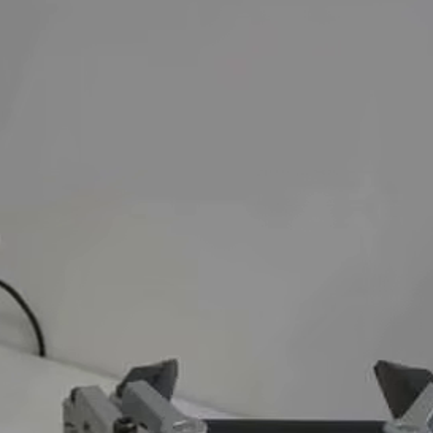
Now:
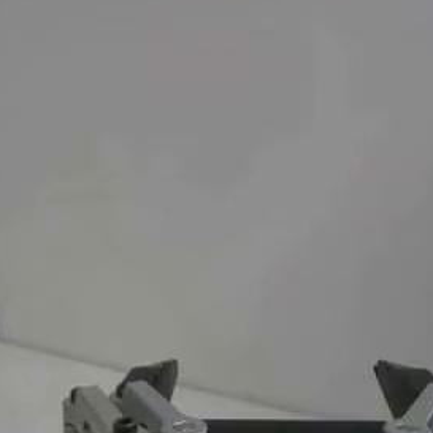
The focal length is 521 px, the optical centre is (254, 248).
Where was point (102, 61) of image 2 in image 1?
[157, 85]
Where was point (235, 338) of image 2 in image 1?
[282, 367]
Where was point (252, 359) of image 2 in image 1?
[299, 389]
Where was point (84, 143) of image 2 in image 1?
[137, 167]
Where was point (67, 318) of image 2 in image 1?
[115, 338]
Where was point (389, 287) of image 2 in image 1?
out of view
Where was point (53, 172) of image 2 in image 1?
[105, 194]
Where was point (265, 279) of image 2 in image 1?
[314, 310]
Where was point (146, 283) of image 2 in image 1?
[194, 308]
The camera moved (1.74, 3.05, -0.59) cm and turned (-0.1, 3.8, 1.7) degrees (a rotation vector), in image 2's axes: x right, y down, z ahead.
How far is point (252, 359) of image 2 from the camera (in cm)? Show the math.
Match in image 1: (299, 389)
Lens distortion: small
With the camera's turn undone = (299, 389) rotated by (0.1, -3.8, -1.7) degrees = (268, 387)
Disparity in y = 387 - 359 = 28 px
Pixels from centre = 387 - 248 = 139 px
Depth = (focal length × move down - pixels from centre × move ahead) / disparity = (521 × 3.05 - 139 × (-0.59)) / 28 = (1589.05 - (-82.01)) / 28 = 1671.06 / 28 = 59.7 cm
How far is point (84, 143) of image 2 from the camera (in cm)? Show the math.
Match in image 1: (137, 167)
Lens distortion: small
With the camera's turn undone = (137, 167) rotated by (0.1, -3.8, -1.7) degrees = (98, 169)
Disparity in y = 169 - 143 = 26 px
Pixels from centre = 169 - 248 = -79 px
Depth = (focal length × move down - pixels from centre × move ahead) / disparity = (521 × 3.05 - (-79) × (-0.59)) / 26 = (1589.05 - 46.61) / 26 = 1542.44 / 26 = 59.3 cm
